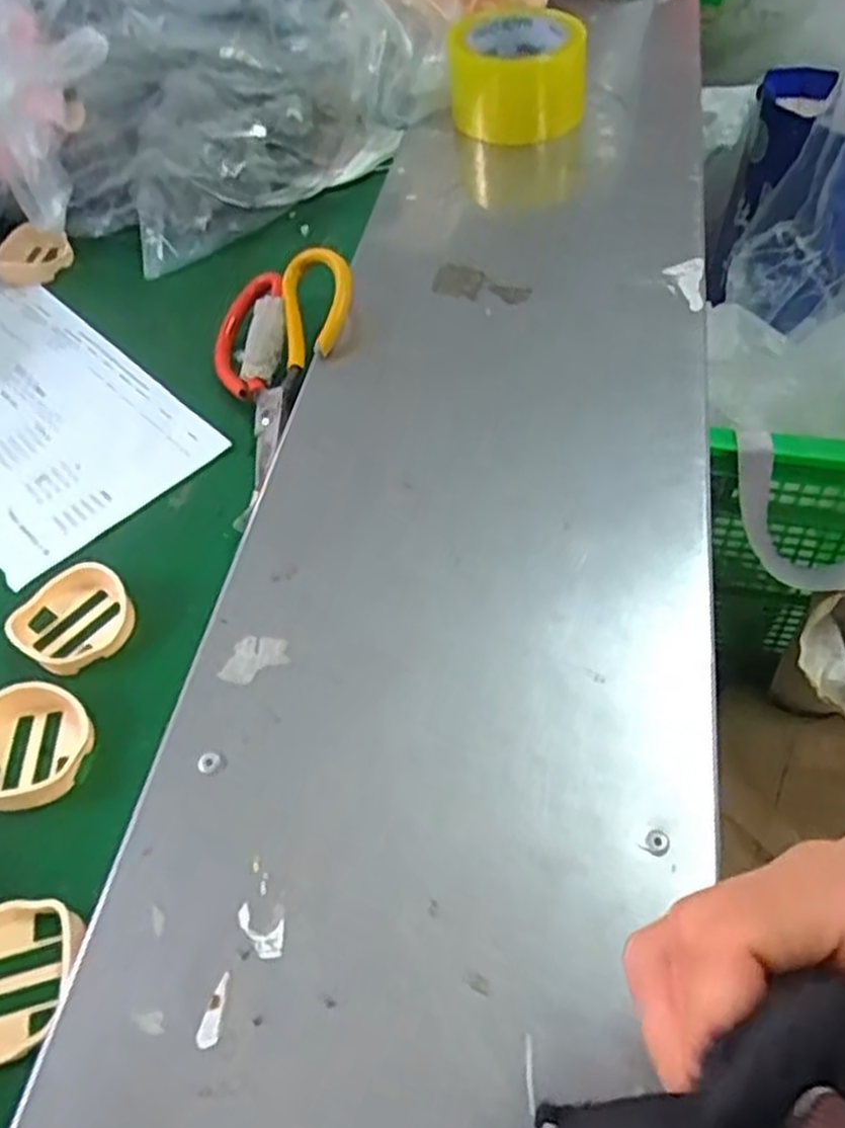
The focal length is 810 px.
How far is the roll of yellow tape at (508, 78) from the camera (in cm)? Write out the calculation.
Opposite edges: (448, 76), (586, 76)
Physical span ≈ 11.2 cm
Span in the image = 586 - 448 = 138 px
Distance = focal length * physical span / span in the image = 810 * 11.2 / 138 = 65.7 cm
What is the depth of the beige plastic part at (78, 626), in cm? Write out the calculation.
Opposite edges: (29, 659), (121, 579)
Physical span ≈ 6.3 cm
Span in the image = sqrt((121 - 29)^2 + (659 - 579)^2) = 122 px
Distance = focal length * physical span / span in the image = 810 * 6.3 / 122 = 41.8 cm
